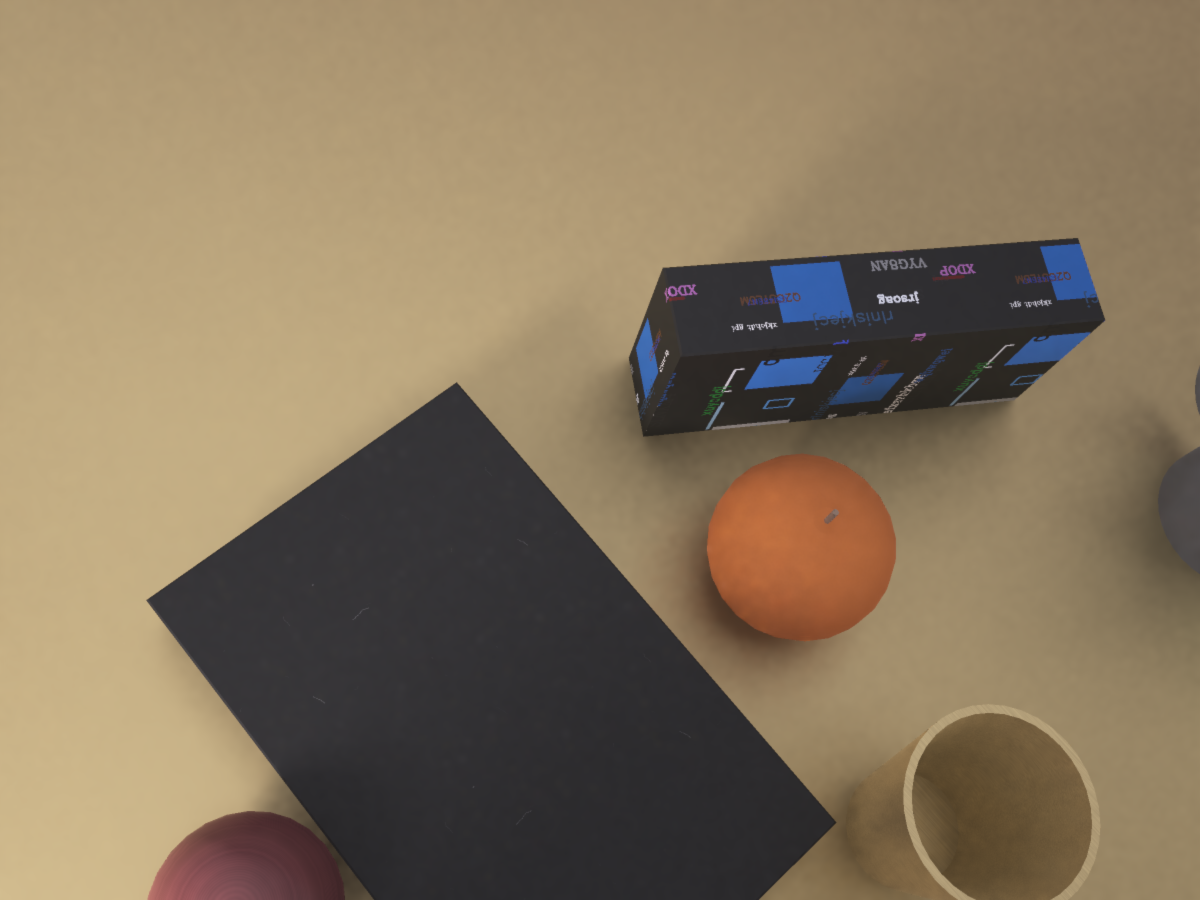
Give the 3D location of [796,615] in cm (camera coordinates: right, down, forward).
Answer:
(7.6, 6.4, 47.0)

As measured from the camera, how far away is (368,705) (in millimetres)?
449

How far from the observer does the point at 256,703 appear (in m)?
0.444

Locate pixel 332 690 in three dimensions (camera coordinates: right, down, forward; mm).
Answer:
(-98, 89, 449)

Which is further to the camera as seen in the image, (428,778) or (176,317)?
(176,317)

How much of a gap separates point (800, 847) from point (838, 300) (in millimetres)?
211

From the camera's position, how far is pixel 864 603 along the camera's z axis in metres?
0.475

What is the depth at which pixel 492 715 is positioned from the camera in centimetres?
45.4

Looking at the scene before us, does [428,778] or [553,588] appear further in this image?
[553,588]

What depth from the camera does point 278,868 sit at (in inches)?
15.86

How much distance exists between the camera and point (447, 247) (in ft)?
1.857

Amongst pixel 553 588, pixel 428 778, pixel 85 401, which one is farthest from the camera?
pixel 85 401

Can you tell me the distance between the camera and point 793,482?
18.70 inches

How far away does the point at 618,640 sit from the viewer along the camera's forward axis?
1.546 ft

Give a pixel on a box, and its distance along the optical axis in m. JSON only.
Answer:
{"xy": [857, 333], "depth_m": 0.482}

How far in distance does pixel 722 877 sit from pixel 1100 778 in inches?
7.23

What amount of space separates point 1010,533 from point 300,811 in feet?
1.079

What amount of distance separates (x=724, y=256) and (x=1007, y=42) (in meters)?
0.218
